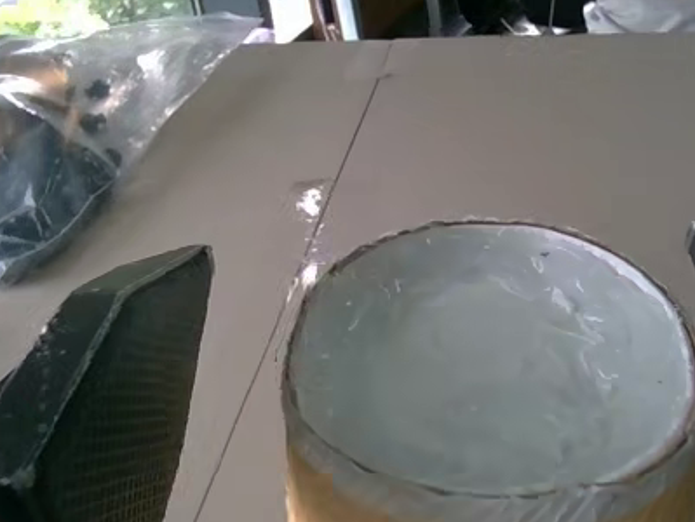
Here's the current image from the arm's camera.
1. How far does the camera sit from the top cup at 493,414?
3.3 inches
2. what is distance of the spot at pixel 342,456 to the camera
3.2 inches
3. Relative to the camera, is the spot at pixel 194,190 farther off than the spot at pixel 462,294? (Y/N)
Y
